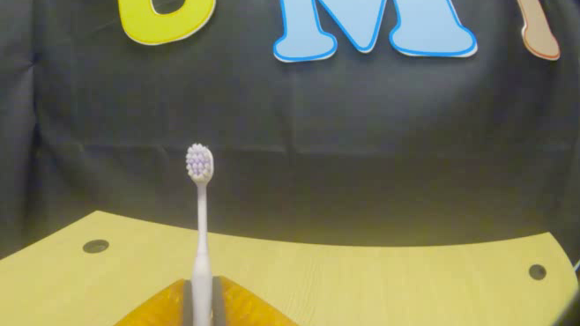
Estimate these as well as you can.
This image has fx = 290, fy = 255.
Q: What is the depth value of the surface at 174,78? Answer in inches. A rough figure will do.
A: 20 in
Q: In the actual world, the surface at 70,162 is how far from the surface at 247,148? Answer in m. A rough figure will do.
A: 0.56 m
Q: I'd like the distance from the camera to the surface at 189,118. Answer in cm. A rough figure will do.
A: 52 cm
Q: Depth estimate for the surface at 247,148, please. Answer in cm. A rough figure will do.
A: 52 cm
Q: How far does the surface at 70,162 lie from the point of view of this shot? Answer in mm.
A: 632 mm
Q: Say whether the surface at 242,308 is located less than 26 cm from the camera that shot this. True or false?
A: True
